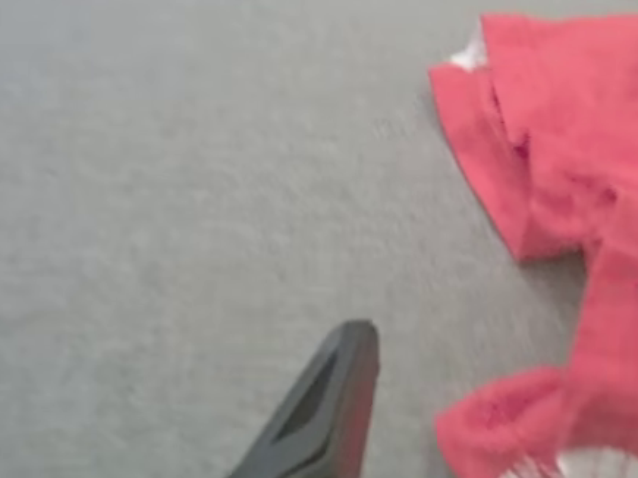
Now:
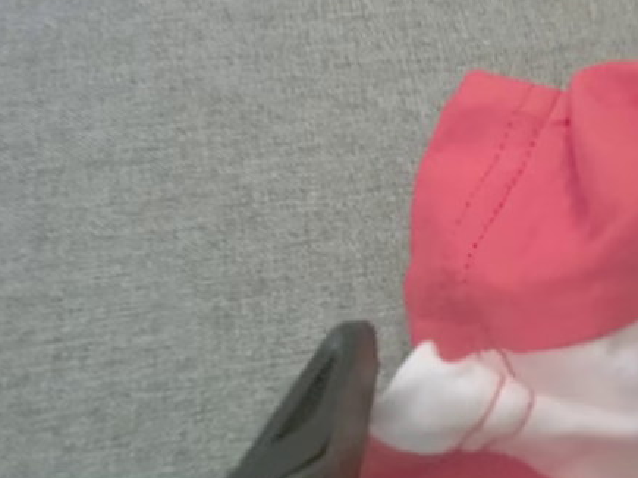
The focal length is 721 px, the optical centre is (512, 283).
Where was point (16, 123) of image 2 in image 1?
[65, 54]
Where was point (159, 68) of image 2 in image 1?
[152, 44]
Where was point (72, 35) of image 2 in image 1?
[103, 27]
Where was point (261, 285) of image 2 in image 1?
[195, 125]
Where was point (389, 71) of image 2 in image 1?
[286, 61]
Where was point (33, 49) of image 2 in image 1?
[78, 29]
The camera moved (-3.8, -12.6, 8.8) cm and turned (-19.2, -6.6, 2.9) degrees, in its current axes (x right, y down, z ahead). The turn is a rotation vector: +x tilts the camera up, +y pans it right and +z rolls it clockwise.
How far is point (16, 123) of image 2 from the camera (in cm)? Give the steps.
Match in image 1: (65, 54)
Lens distortion: too large to triangulate
Estimated depth ≈ 14.7 cm
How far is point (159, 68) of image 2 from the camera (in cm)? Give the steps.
Match in image 1: (152, 44)
Lens distortion: small
Without the rotation = (152, 44) rotated by (19.2, 6.6, -2.9) degrees = (177, -226)
Parallax in y = -226 − 68 = -294 px
Pixels from centre = -226 − 283 = -509 px
Depth = (focal length × move down − pixels from centre × move ahead) ÷ parallax = (721 × (-12.6) − (-509) × 8.8) ÷ (-294) = (-9084.6 − (-4479.2)) ÷ (-294) = -4605.4 ÷ (-294) = 15.7 cm
